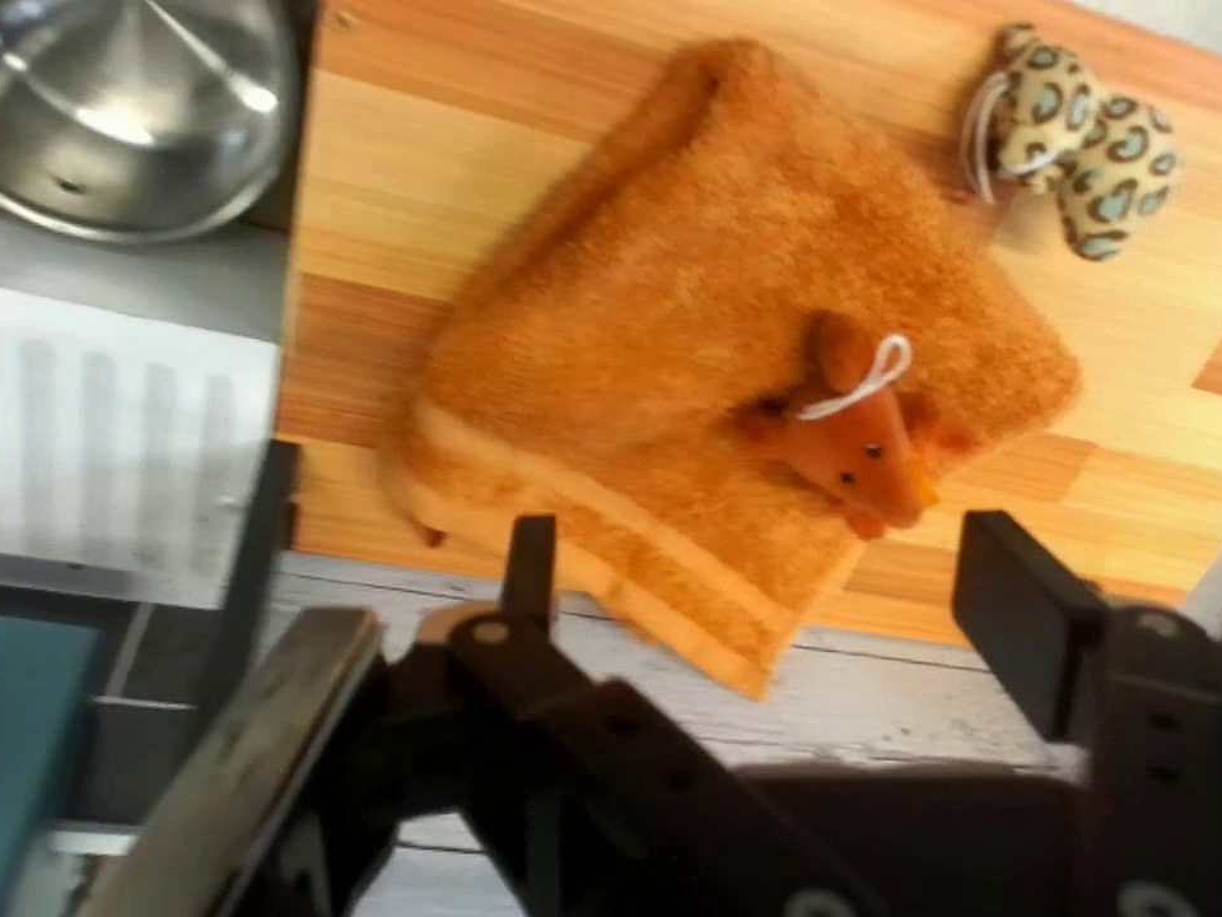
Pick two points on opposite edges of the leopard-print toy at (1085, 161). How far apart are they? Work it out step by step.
Actual span ≈ 6.6 cm
Edges: (974, 92), (1160, 208)
Span in pixels = √((1160 - 974)² + (208 - 92)²) = 219 px
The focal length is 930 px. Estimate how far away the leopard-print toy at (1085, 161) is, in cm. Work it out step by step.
Depth = focal length · actual span / span in pixels = 930 · 6.6 / 219 = 28.0 cm
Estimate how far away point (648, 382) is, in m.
0.31
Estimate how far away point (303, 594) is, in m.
0.34
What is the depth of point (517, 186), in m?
0.29
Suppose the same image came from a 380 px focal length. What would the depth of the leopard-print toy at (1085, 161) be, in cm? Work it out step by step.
Depth = focal length · actual span / span in pixels = 380 · 6.6 / 219 = 11.5 cm
